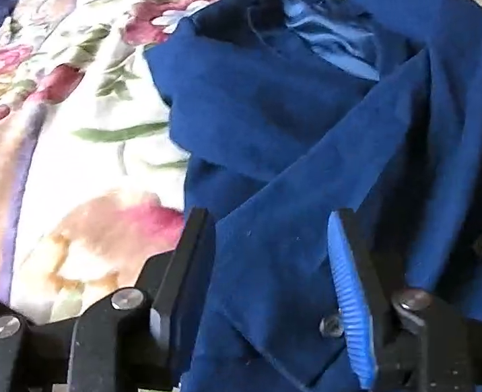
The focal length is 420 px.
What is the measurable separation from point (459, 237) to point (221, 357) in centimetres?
16.2

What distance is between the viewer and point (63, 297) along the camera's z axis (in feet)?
0.873

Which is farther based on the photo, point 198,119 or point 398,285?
point 198,119

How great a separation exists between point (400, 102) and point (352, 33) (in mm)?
166

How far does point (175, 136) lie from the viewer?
1.052 ft

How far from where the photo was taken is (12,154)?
378 millimetres

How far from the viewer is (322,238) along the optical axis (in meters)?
0.248

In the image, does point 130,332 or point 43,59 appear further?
point 43,59

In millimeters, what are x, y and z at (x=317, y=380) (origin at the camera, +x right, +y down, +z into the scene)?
(37, 97, 199)

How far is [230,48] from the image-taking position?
330 mm

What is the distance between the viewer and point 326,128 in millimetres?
298

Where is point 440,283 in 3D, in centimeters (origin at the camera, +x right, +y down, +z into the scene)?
(12.0, 5.8, 23.2)

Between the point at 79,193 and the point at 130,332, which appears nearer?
the point at 130,332

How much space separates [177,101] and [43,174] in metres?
0.150

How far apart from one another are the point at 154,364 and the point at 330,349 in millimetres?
164

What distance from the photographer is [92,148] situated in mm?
376

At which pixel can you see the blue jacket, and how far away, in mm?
[416, 154], 268 mm

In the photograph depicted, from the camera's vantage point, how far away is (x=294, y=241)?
24.6 centimetres
